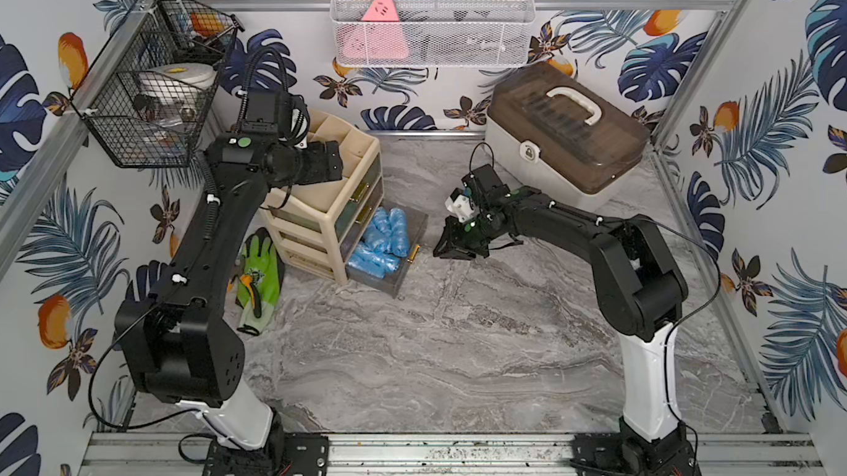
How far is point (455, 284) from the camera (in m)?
0.97
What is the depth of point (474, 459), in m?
0.77
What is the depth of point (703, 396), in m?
0.83
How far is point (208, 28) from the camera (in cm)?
98.3
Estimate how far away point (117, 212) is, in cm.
85.7
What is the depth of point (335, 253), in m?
0.87
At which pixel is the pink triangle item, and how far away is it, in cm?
(380, 27), 94.3 cm
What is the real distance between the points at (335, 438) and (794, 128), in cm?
97.5
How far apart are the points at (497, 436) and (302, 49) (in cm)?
90.5
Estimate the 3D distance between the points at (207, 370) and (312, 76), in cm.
84.7
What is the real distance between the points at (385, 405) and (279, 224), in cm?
38.0
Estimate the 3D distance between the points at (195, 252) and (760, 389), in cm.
101.2
